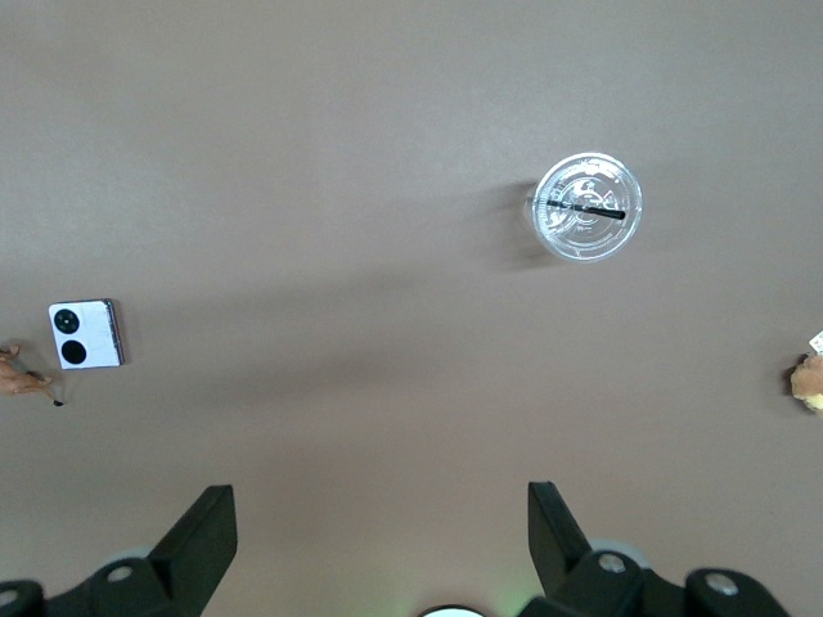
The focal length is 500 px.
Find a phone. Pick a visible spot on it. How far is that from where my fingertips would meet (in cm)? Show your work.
Where the fingertips would meet: at (381, 491), depth: about 16.4 cm
Phone: at (86, 336), depth: about 61.3 cm
Forward = object depth - fingertip depth = 61.3 - 16.4 = 44.9 cm
Right of the fingertips: about -39.7 cm
Down from the fingertips: about -2.8 cm
Straight-line distance = sqrt(forward^2 + right^2 + down^2) = sqrt(44.9^2 + (-39.7)^2 + (-2.8)^2) = 60.0 cm
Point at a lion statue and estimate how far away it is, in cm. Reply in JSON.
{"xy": [17, 377], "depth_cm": 60.6}
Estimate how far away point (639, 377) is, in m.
0.625
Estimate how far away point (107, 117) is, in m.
0.577
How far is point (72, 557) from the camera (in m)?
0.705
